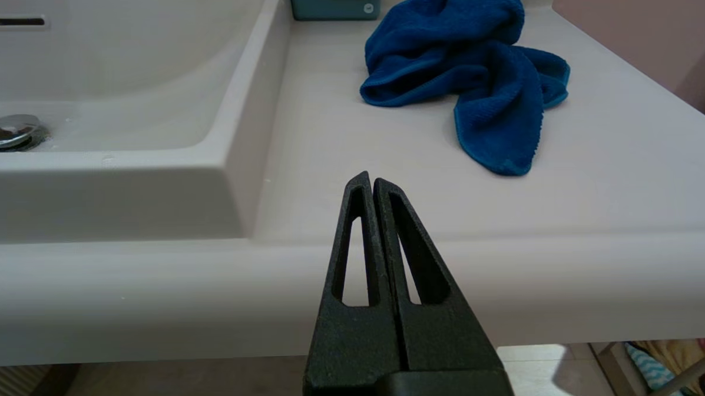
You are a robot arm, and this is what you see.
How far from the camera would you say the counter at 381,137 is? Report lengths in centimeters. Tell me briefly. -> About 31.2 centimeters.
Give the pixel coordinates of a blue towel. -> 469,66
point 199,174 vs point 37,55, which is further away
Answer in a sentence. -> That's point 37,55.
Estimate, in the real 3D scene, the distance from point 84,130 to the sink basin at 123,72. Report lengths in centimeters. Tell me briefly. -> Around 8.4 centimeters.
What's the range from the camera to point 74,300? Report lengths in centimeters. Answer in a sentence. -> It's about 20.1 centimeters away.
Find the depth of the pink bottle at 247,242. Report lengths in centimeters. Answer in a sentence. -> This photo doesn't show any pink bottle.
